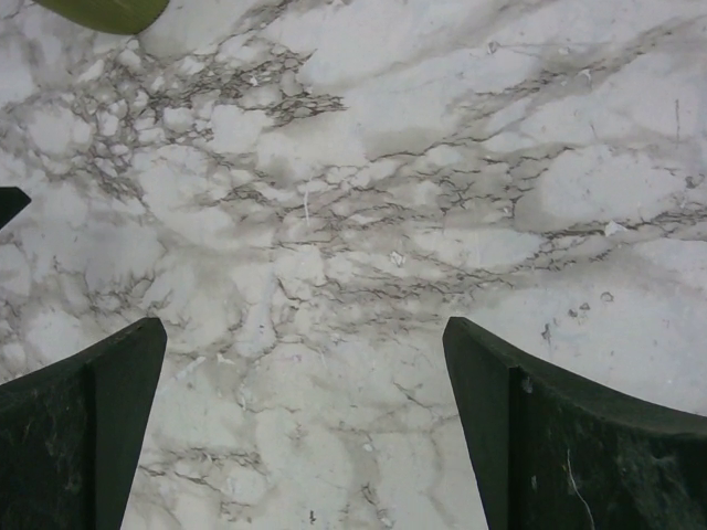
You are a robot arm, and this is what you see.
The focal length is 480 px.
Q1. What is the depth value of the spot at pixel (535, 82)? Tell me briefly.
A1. 0.292 meters or so.

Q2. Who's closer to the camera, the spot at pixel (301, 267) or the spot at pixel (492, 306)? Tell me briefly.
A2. The spot at pixel (492, 306), it seems.

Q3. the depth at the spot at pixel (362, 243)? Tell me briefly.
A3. Close to 0.327 meters.

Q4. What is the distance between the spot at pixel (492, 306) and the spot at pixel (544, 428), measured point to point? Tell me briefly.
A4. Roughly 0.205 meters.

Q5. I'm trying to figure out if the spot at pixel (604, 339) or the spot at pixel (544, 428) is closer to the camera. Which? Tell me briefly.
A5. I'd say the spot at pixel (544, 428).

